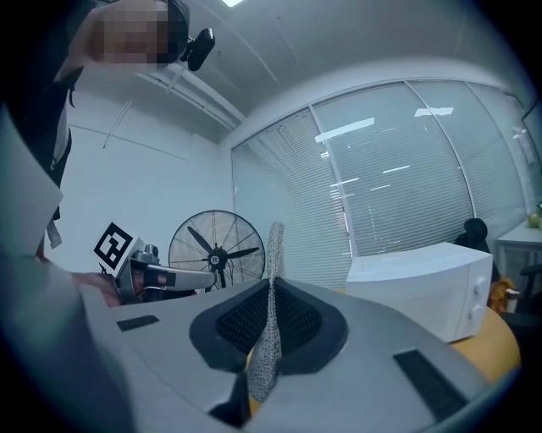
(1) How far from the camera would you say the cloth @ <270, 322> is? Tell me briefly.
Solution: About 8.9 centimeters.
(2) Given pixel <220, 156> and pixel <298, 111>, return the one farther from the camera. Tell me briefly.
Solution: pixel <220, 156>
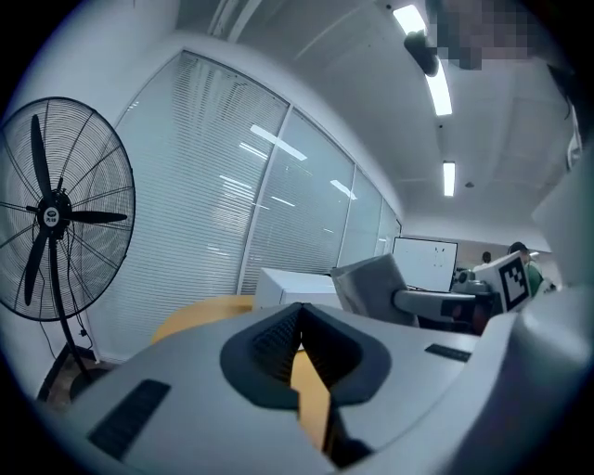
(3) How far from the camera would you say pixel <237, 173> is? Tell me briefly.
Solution: About 85.3 centimeters.
(4) Given the cloth @ <371, 288> and pixel <341, 122>, return the one farther from the camera. Tell me briefly.
Solution: pixel <341, 122>
